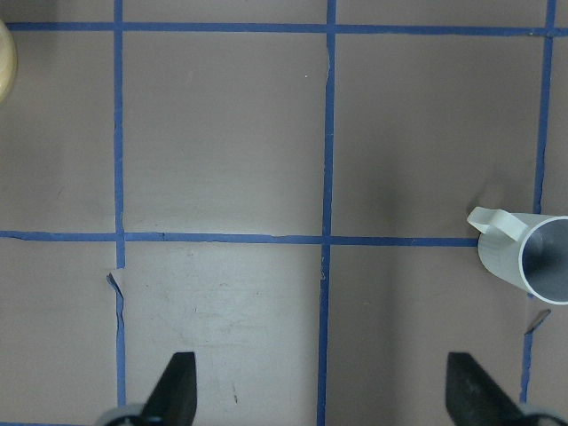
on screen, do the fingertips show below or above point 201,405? above
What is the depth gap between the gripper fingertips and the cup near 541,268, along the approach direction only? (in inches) 11.9 inches
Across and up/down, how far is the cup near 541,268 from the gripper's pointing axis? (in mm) 273 millimeters to the right / 37 millimeters down
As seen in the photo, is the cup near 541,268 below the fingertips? no
